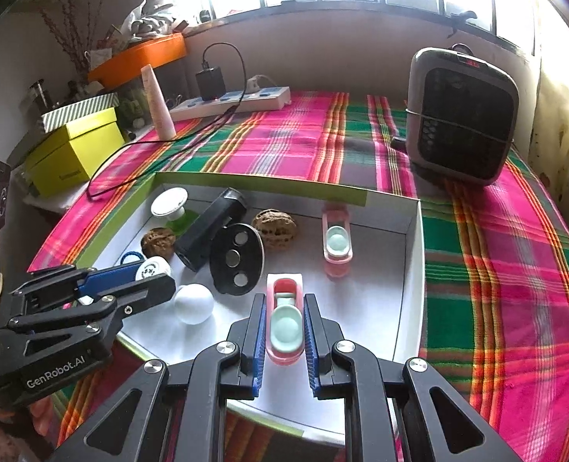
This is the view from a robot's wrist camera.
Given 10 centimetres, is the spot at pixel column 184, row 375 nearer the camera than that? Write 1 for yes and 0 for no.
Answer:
1
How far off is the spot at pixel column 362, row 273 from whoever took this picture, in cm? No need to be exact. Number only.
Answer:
15
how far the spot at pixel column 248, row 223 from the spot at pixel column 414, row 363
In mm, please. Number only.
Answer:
159
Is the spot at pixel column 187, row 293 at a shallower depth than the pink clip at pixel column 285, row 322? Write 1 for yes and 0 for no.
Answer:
0
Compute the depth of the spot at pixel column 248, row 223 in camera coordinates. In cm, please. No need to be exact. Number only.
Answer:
19
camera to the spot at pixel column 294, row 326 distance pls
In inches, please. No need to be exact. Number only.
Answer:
4
